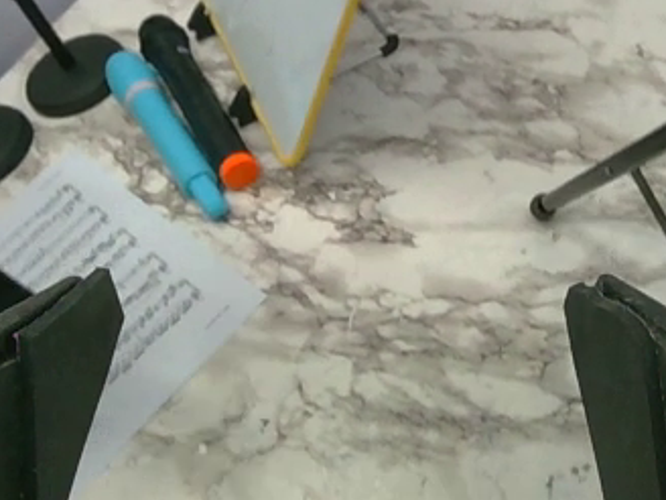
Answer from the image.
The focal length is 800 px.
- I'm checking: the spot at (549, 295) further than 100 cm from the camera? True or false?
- false
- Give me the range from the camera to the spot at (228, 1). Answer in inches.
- 30.0 in
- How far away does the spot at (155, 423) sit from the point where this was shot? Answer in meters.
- 0.584 m
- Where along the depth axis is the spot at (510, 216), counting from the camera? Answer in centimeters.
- 59.5 cm
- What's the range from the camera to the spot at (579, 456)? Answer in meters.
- 0.484 m
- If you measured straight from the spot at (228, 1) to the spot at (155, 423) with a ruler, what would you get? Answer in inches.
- 16.0 in
